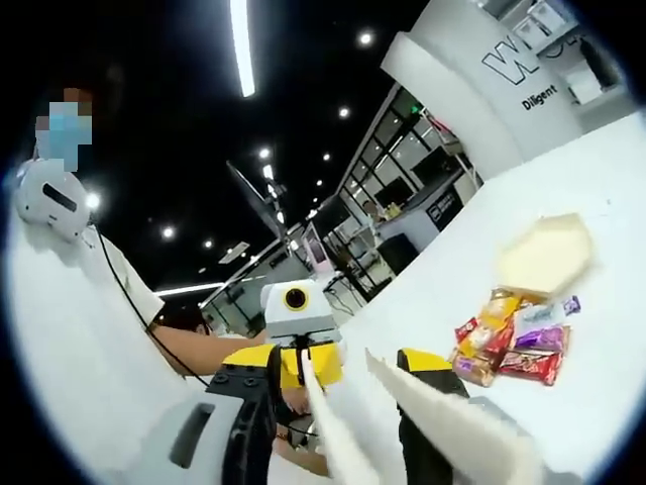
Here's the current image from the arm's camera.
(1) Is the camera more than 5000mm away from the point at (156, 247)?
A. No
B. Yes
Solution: A. No
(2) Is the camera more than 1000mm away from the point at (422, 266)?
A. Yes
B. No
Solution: B. No
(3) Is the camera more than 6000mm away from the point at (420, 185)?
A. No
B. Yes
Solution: A. No
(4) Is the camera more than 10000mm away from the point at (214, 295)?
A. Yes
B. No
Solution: B. No
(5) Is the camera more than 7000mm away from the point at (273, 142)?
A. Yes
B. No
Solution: B. No
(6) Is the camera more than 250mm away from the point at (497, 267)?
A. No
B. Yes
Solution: B. Yes
